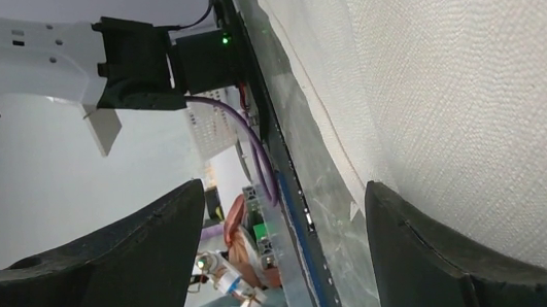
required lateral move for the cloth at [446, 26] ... right
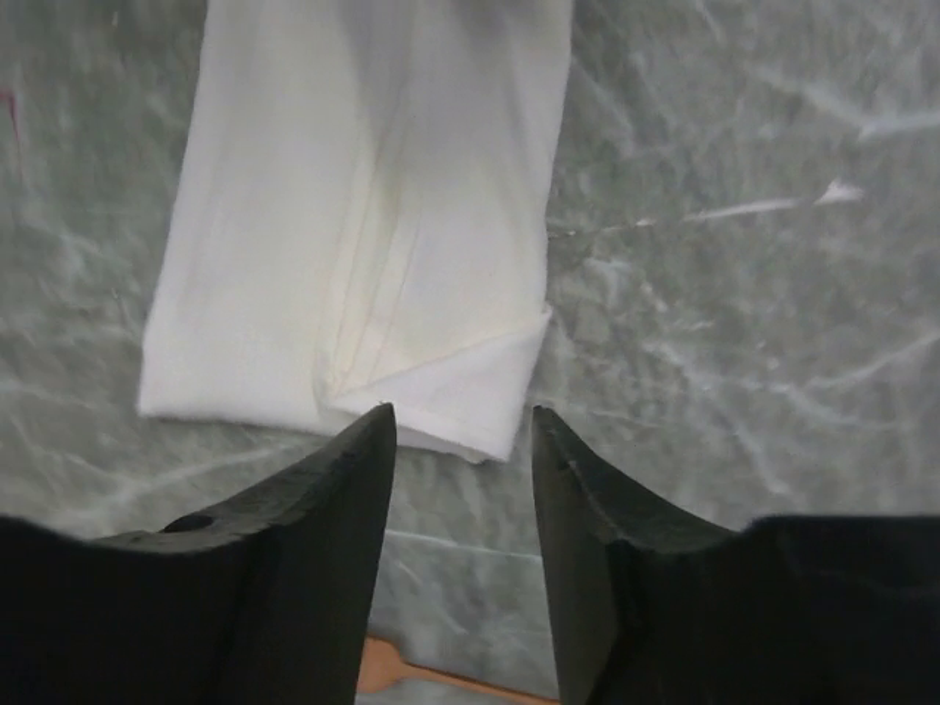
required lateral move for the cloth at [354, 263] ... left
